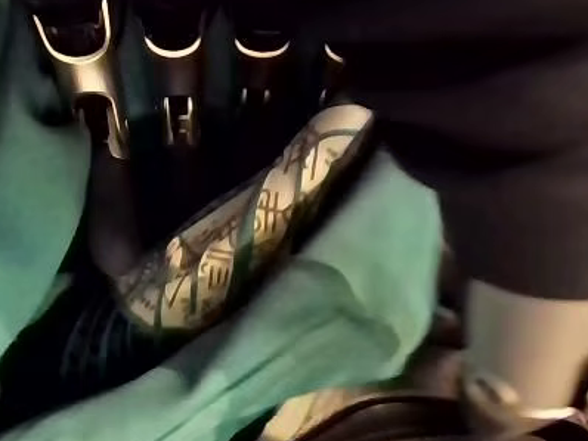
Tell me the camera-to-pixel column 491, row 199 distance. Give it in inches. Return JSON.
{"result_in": 2.8}
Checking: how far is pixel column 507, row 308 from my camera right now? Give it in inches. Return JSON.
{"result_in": 3.7}
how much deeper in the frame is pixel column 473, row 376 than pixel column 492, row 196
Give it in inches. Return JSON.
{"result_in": 1.8}
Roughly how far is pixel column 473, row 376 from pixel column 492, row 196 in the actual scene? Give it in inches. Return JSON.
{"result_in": 2.5}
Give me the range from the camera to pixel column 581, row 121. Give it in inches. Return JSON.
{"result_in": 2.2}
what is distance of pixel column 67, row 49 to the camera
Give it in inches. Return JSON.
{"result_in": 3.2}
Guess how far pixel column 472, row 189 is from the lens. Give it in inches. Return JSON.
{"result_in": 2.7}
